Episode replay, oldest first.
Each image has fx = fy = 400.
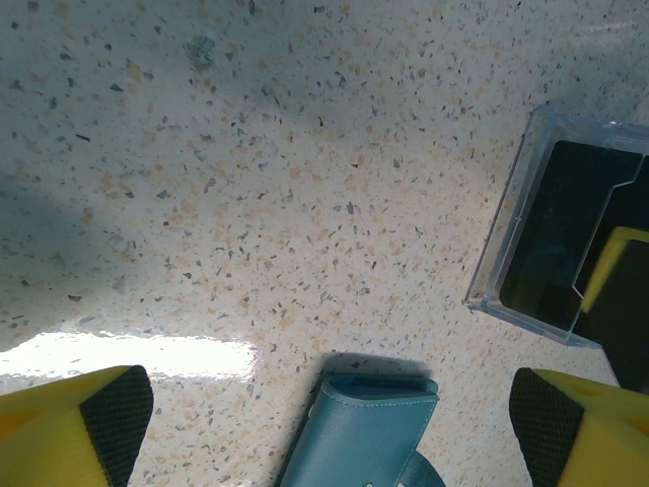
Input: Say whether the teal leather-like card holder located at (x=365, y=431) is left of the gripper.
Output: no
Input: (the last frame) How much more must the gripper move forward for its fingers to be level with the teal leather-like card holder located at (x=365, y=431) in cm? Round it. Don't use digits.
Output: five centimetres
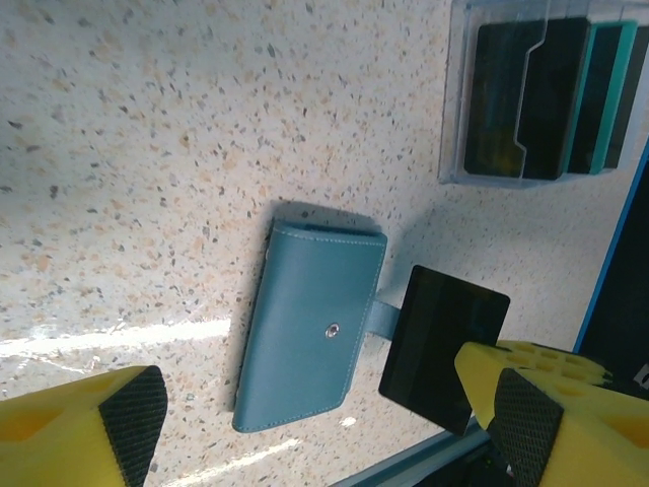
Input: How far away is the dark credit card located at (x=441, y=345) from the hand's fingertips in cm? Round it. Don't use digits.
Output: fourteen centimetres
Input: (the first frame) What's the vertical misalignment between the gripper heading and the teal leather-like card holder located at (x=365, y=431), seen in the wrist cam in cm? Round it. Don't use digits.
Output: down eight centimetres
